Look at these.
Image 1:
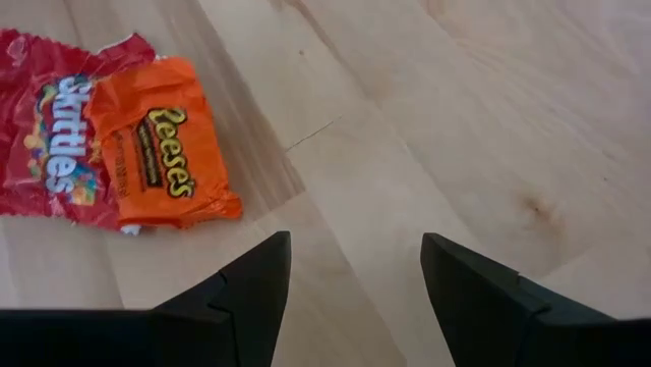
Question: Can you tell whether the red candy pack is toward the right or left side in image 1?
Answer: Left

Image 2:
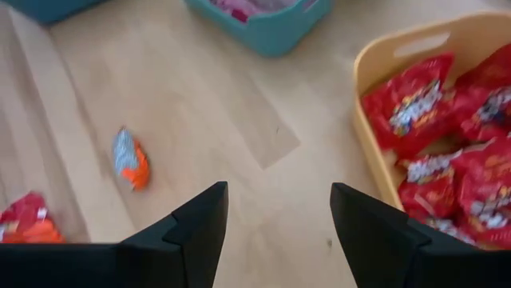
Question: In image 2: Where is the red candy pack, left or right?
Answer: Right

